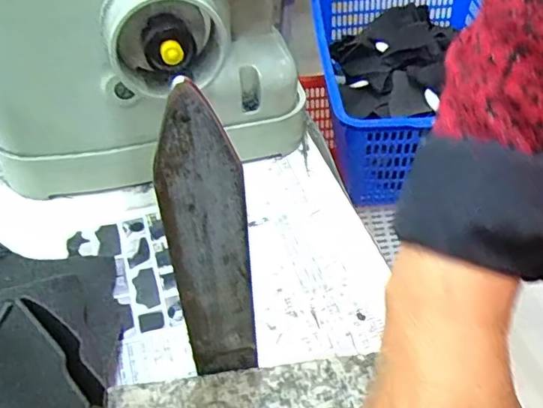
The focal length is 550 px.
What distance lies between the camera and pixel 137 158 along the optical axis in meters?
0.497

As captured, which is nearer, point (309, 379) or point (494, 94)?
point (494, 94)

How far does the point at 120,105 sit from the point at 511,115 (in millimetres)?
319

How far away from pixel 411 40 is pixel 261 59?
732 mm

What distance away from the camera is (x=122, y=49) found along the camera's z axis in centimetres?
38.5

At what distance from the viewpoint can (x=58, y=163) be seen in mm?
482

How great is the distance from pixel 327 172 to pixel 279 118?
0.237 ft

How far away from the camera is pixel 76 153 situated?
48.1cm

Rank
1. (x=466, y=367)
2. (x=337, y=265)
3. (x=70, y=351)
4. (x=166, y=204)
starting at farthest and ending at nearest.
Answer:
1. (x=337, y=265)
2. (x=70, y=351)
3. (x=166, y=204)
4. (x=466, y=367)

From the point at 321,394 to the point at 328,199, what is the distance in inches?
8.20

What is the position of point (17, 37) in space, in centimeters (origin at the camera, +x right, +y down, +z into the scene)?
(-18.6, -12.2, 40.5)

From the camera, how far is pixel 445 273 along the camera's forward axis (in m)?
0.236

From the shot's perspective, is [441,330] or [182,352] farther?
[182,352]

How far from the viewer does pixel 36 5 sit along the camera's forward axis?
15.29 inches

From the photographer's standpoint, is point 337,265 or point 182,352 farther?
point 337,265

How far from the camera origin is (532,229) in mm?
227

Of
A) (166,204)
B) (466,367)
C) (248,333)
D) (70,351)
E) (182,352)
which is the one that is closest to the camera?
(466,367)

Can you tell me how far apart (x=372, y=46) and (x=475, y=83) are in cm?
92.7

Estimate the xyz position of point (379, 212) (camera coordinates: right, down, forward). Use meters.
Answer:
(0.212, 0.017, 1.087)

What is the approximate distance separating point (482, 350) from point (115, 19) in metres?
0.304

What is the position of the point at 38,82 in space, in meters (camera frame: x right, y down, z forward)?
(-0.183, -0.095, 0.435)

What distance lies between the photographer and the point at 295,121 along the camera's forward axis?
56.5 centimetres

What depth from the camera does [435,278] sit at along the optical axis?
0.237 m
